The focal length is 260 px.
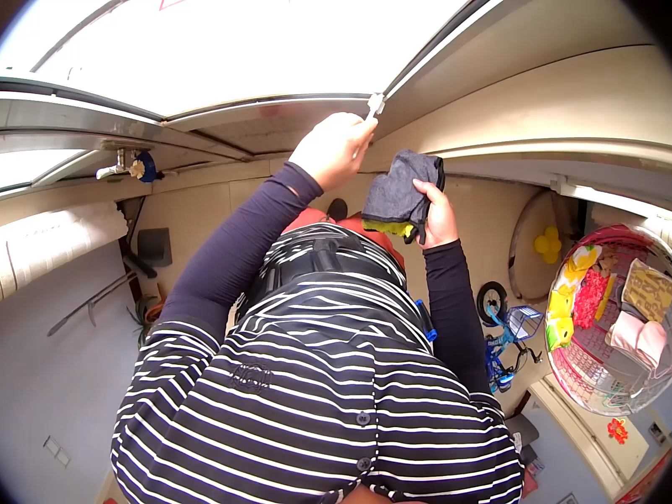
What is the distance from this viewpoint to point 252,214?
1.064 feet

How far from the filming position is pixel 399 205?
41.3 cm

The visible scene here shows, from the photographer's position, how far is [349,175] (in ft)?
1.117

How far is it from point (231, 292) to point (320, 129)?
252 millimetres

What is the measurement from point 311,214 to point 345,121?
318 millimetres

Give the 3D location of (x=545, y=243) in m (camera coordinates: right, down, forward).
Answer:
(1.569, -0.081, 1.462)

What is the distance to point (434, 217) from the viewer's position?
15.11 inches

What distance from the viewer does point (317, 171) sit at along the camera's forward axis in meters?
0.322

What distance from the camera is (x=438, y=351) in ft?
1.333

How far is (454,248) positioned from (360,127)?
23.1 cm

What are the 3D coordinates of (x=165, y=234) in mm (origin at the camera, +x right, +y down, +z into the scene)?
(-987, -112, 1266)

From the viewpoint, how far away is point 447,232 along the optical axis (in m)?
0.377

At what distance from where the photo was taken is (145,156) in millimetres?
501

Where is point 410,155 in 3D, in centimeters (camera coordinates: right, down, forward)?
(13.4, -17.5, 42.9)

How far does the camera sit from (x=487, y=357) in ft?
4.926

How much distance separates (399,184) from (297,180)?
6.99 inches

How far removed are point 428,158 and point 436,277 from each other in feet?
0.696
